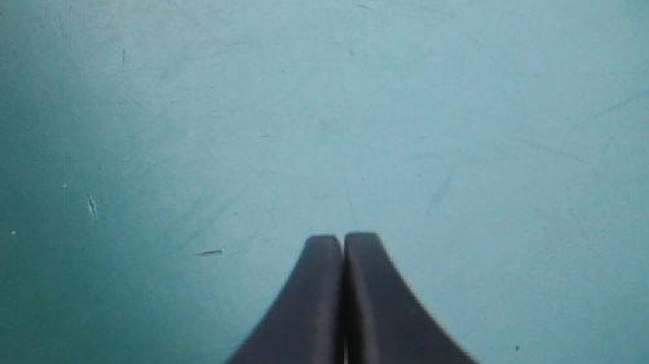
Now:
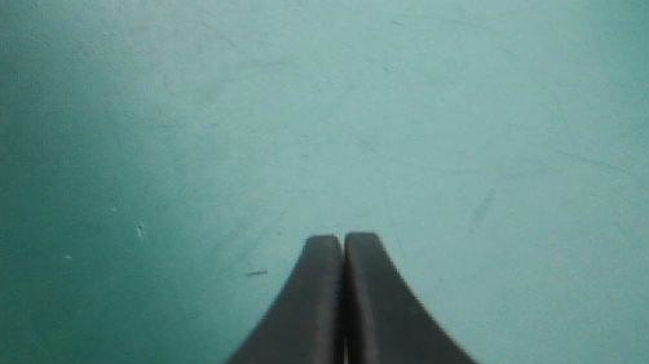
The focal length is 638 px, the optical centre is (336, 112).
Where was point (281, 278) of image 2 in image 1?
[235, 257]
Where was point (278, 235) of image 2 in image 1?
[235, 215]
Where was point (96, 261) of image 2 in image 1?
[45, 236]
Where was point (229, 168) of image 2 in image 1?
[187, 146]
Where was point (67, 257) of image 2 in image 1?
[16, 232]
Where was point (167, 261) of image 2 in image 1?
[119, 238]
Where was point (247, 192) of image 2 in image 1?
[205, 171]
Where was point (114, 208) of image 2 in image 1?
[66, 183]
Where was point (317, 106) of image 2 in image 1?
[279, 87]
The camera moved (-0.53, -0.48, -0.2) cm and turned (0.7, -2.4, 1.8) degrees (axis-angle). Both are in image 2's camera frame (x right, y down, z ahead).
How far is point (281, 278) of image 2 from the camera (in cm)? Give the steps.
Same point in image 1: (235, 257)
Lens distortion: small
Without the rotation = (235, 257) rotated by (-0.7, 2.4, -1.8) degrees = (267, 267)
Shift in x = 267 - 281 = -14 px
Pixels from centre = 267 - 336 = -69 px
Depth = (focal length * move right - pixels from centre * move ahead) / shift = (638 * (-0.53) - (-69) * (-0.2)) / (-14) = (-338.14 - 13.8) / (-14) = -351.94 / (-14) = 25.1 cm
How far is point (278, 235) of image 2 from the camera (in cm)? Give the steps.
Same point in image 1: (235, 215)
Lens distortion: small
Without the rotation = (235, 215) rotated by (-0.7, 2.4, -1.8) degrees = (265, 225)
Shift in x = 265 - 278 = -13 px
Pixels from centre = 265 - 336 = -71 px
Depth = (focal length * move right - pixels from centre * move ahead) / shift = (638 * (-0.53) - (-71) * (-0.2)) / (-13) = (-338.14 - 14.2) / (-13) = -352.34 / (-13) = 27.1 cm
